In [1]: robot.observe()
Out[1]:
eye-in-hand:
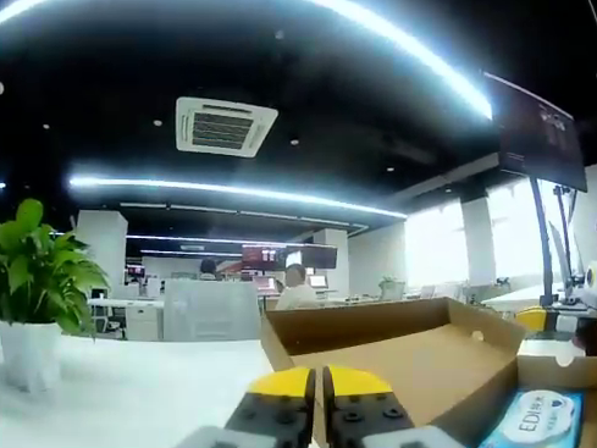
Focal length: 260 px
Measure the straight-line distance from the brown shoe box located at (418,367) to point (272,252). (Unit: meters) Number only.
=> 3.31
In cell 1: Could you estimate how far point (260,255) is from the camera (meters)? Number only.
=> 3.43
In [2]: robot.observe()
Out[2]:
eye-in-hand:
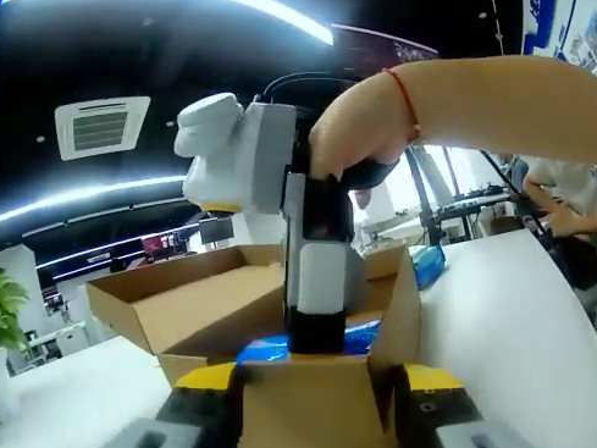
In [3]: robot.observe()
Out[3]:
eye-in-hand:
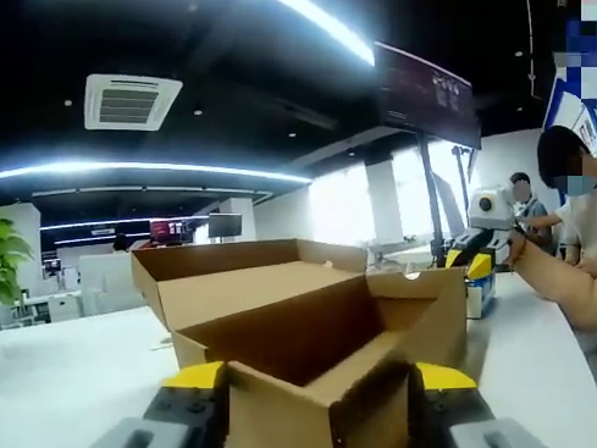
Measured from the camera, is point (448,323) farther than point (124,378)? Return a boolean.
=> false
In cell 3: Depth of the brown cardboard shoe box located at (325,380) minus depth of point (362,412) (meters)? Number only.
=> 0.15
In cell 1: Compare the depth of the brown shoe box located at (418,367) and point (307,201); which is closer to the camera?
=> brown shoe box located at (418,367)
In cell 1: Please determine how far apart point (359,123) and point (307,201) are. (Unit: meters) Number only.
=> 2.31
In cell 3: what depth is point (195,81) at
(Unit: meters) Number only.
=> 2.22
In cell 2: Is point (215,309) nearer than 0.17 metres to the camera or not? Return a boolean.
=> false
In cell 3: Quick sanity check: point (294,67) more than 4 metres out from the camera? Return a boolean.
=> false
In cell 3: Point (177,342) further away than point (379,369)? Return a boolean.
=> true
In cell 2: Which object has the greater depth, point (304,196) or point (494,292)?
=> point (494,292)
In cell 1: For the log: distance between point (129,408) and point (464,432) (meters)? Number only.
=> 0.46
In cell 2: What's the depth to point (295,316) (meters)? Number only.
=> 0.11
